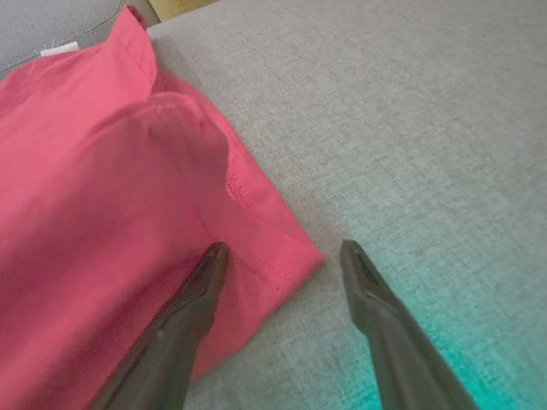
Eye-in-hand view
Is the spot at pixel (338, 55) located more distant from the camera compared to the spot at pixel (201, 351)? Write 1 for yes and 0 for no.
1
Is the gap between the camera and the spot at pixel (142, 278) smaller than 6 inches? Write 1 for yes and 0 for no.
1
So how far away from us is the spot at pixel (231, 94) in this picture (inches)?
6.1 inches.
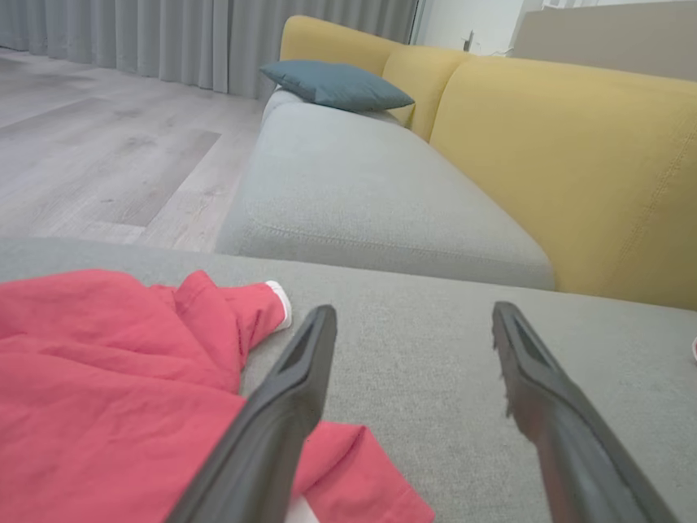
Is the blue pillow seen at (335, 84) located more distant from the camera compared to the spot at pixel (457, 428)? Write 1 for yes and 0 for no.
1
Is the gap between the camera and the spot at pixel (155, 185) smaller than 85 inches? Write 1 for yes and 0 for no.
1
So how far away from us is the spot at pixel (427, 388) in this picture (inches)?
10.4 inches.
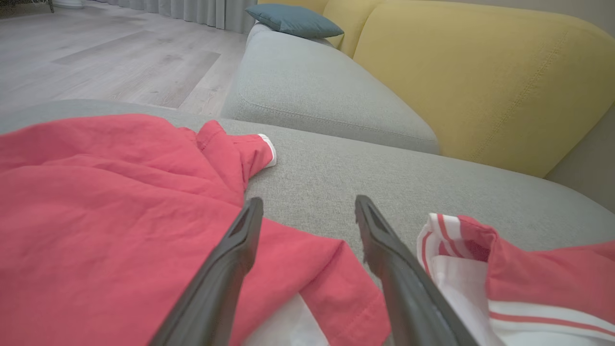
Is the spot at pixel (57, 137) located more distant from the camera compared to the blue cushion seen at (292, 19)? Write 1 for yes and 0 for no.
0
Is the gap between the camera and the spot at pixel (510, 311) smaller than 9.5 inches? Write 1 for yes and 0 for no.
1
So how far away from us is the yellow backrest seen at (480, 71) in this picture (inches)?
22.6 inches.
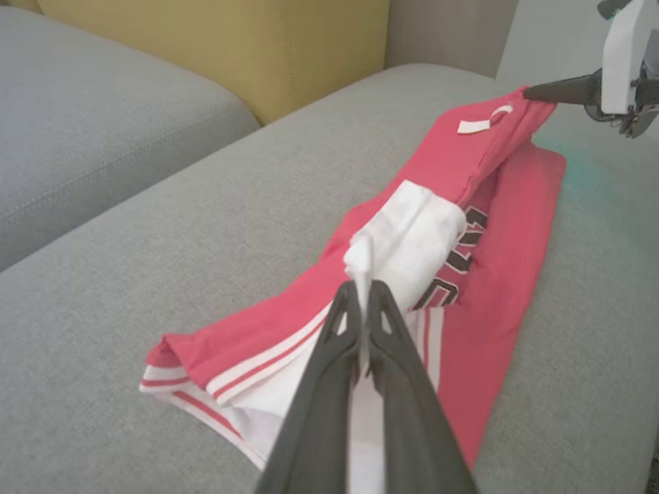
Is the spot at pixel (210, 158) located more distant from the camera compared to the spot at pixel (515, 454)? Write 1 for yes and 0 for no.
1
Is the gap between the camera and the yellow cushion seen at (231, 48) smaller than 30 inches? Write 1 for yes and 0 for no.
1
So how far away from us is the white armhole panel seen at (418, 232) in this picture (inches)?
6.1 inches.
